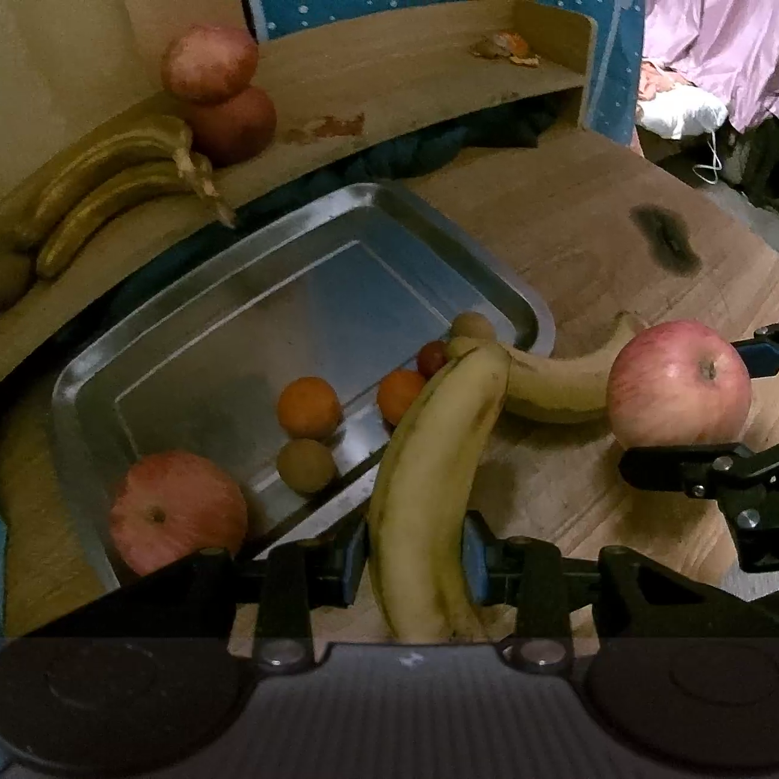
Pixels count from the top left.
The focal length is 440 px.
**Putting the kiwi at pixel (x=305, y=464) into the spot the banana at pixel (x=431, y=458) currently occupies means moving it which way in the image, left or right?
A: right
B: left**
A: right

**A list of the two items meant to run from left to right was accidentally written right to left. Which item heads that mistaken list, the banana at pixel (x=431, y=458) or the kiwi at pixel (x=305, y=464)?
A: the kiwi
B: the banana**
B: the banana

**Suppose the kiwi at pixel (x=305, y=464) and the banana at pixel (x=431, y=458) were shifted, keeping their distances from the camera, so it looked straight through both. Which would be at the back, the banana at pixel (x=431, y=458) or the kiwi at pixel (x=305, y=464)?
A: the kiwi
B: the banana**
A: the kiwi

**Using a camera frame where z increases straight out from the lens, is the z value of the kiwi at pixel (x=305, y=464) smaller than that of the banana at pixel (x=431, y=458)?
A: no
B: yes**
A: no

